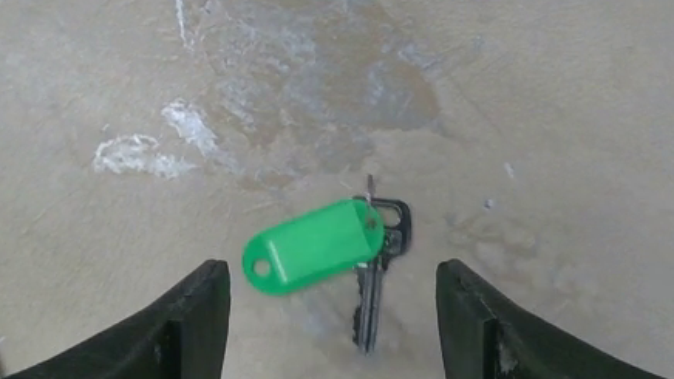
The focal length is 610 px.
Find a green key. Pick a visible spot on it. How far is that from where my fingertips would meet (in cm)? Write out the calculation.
Where the fingertips would meet: at (333, 272), depth ≈ 15.0 cm
Green key: at (319, 245), depth ≈ 20.2 cm
Ahead = object depth - fingertip depth = 20.2 - 15.0 = 5.2 cm
Right of the fingertips ≈ -0.5 cm
Down from the fingertips ≈ -0.3 cm
Straight-line distance = sqrt(ahead^2 + right^2 + down^2) = sqrt(5.2^2 + (-0.5)^2 + (-0.3)^2) = 5.2 cm
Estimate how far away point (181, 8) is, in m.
0.20
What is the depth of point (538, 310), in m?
0.21
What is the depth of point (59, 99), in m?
0.20
